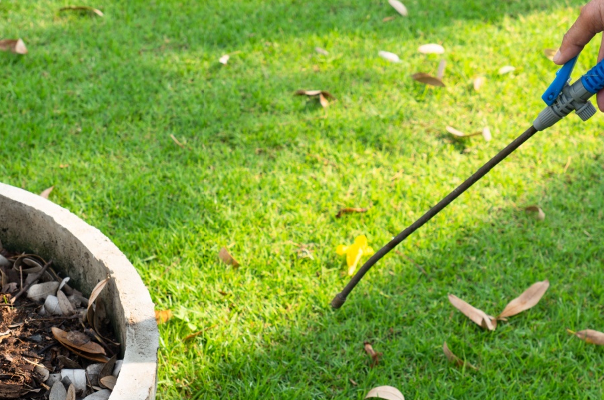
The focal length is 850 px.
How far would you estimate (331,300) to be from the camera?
2.61 m

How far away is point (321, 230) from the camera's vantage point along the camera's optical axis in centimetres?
292

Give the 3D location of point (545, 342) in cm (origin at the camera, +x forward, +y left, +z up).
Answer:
(248, -73, -43)

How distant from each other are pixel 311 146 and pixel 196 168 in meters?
0.46

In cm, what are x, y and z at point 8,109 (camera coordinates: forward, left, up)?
(358, 118, 36)

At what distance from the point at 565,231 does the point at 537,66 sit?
1193 mm

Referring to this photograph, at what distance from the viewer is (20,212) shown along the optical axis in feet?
7.42

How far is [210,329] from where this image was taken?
2.55 metres

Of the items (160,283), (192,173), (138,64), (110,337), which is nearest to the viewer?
(110,337)

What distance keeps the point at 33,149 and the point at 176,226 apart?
0.76 m

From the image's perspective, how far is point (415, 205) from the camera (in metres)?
3.02

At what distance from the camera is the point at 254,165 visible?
3262mm

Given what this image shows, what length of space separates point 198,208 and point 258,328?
0.64 metres

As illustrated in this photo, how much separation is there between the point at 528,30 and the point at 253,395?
2.61 m

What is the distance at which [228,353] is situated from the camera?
2464mm

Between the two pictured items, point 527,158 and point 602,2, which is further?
point 527,158

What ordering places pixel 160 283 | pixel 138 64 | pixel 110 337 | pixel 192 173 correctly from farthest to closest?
pixel 138 64 → pixel 192 173 → pixel 160 283 → pixel 110 337

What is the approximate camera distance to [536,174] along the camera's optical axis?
3215mm

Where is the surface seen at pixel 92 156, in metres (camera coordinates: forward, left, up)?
(3.31, 0.79, 0.16)

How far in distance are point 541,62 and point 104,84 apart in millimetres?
1952

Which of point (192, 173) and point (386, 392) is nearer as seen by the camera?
point (386, 392)

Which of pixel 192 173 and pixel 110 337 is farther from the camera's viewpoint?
pixel 192 173

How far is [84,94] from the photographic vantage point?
3676mm
